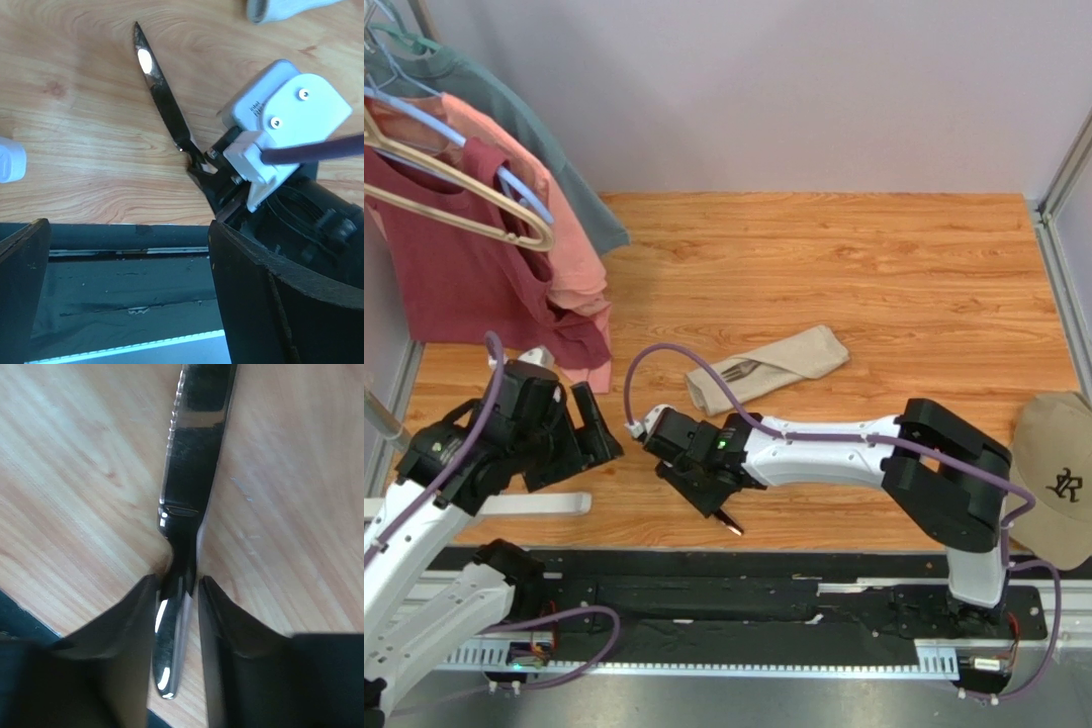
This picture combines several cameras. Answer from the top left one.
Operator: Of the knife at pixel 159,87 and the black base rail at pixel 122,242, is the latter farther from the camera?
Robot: yes
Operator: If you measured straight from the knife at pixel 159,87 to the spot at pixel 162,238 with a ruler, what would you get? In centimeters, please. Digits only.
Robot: 16.3
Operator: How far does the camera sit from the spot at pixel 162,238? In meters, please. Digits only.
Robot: 0.362
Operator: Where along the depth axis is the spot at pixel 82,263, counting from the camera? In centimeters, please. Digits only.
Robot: 31.0
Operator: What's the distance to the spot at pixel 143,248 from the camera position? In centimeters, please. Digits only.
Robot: 35.6
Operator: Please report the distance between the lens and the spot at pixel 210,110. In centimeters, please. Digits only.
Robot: 32.6
